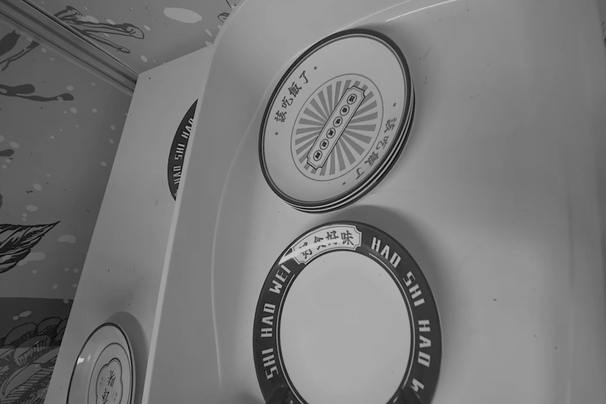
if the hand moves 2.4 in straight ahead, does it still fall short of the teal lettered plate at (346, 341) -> yes
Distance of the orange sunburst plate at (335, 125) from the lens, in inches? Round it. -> 12
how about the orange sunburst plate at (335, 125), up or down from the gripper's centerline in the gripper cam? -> up
